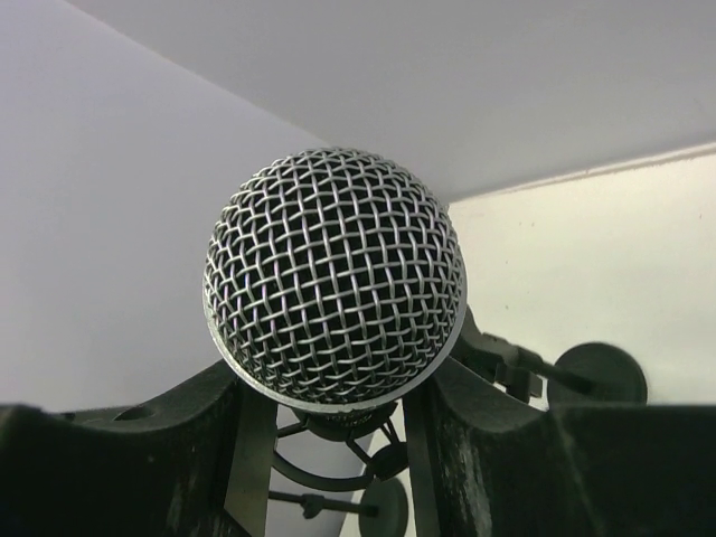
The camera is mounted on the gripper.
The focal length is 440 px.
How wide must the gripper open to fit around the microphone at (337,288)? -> ~2.1 in
